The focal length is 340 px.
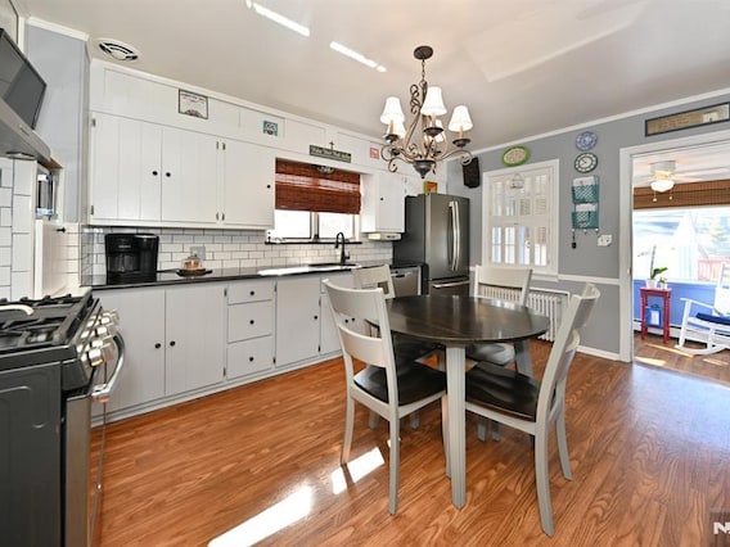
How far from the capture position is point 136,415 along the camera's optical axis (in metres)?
2.34

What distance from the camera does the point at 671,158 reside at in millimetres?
4211

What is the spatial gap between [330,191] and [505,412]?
9.93 feet

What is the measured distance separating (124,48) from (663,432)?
4.30m

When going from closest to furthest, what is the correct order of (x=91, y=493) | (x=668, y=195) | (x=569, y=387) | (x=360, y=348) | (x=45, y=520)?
(x=45, y=520) < (x=91, y=493) < (x=360, y=348) < (x=569, y=387) < (x=668, y=195)

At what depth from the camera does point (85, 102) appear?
7.63 ft

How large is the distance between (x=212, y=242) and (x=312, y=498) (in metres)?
2.40

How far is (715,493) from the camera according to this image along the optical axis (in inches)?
58.4

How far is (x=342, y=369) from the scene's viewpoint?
10.3 ft

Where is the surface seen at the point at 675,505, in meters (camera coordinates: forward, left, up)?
(1.43, -1.39, -1.04)

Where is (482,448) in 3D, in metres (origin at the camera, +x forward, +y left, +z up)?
(1.90, -0.68, -1.01)

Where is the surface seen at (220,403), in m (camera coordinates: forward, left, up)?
(2.51, 1.05, -0.96)

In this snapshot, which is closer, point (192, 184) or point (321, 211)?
point (192, 184)

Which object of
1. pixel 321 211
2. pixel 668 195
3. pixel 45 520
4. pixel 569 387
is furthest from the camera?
pixel 668 195

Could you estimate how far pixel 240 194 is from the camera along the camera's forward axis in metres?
3.08

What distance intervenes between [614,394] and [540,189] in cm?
243

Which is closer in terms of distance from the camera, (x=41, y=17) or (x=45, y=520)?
(x=45, y=520)

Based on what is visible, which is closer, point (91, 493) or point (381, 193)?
point (91, 493)

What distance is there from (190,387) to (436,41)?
2925 millimetres

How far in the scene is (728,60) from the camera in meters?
2.27

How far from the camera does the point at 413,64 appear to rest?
2.39 meters

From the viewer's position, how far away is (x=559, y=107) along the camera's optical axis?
3073 mm

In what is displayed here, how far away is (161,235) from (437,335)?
2.59 meters
